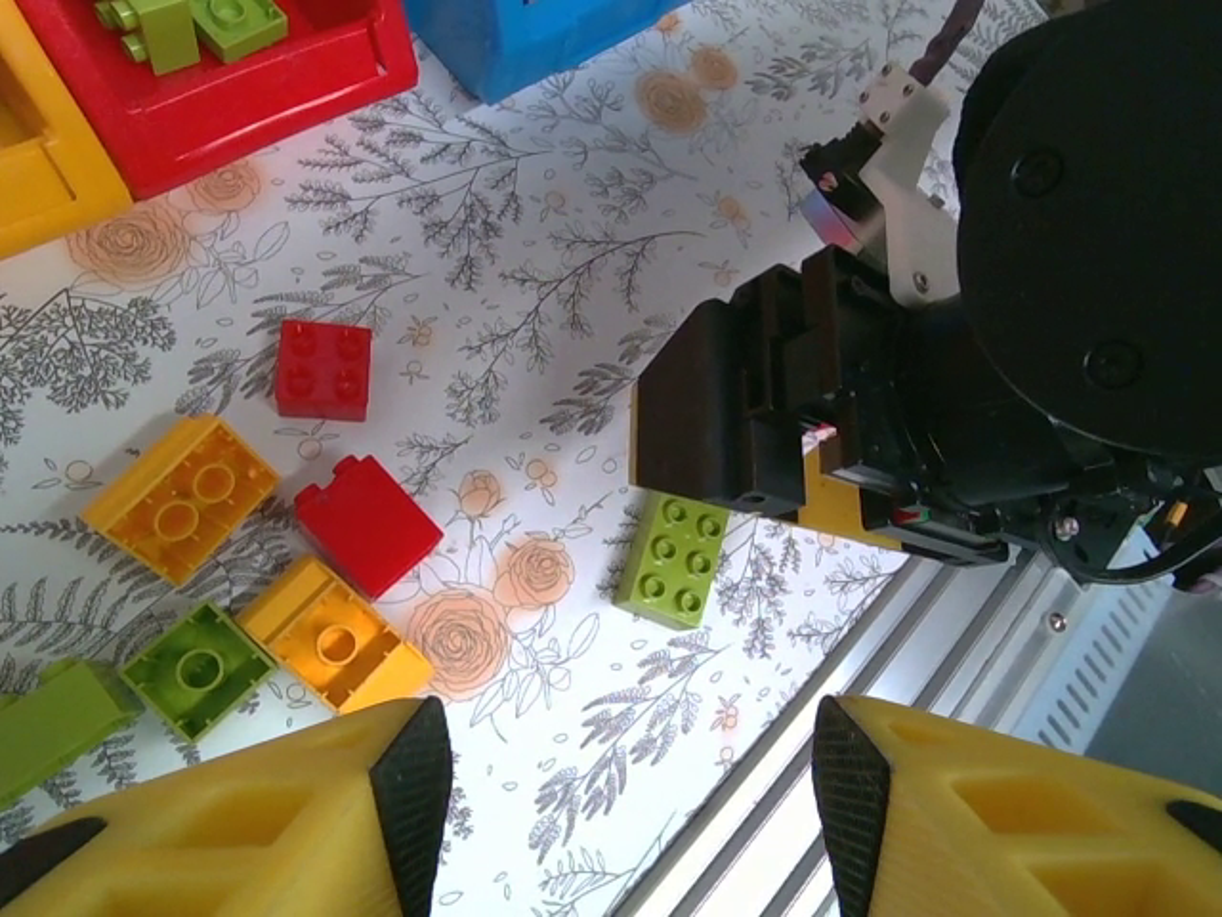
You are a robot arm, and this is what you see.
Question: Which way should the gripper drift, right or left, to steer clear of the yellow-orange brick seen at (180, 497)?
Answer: right

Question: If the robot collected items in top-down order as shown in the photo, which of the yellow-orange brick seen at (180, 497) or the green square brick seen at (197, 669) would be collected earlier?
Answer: the yellow-orange brick

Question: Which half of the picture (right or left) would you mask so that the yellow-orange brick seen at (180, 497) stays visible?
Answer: right

